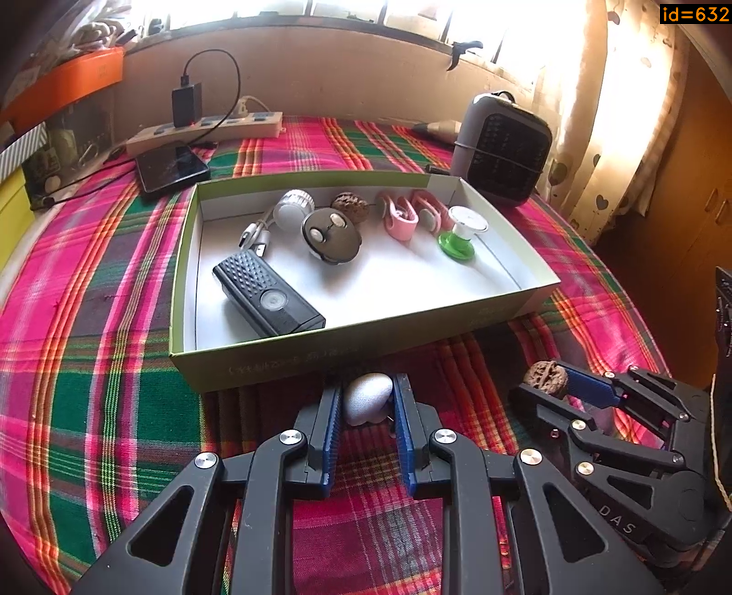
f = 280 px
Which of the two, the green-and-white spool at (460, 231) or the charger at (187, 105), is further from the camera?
The charger.
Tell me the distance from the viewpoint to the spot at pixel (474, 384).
0.150 meters.
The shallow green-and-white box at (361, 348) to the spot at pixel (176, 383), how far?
0.096 meters.
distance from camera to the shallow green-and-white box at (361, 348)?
0.130 meters.
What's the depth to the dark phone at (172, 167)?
0.229 meters.
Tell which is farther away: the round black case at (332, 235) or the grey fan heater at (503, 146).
The grey fan heater.
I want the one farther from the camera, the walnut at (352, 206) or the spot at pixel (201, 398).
The walnut at (352, 206).
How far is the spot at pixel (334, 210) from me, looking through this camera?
0.184 meters.
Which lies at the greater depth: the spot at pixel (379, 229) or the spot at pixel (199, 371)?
The spot at pixel (379, 229).
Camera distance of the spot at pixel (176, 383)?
0.115 meters.
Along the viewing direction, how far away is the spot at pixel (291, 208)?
0.181 meters.
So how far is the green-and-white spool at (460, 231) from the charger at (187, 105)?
0.414 meters.
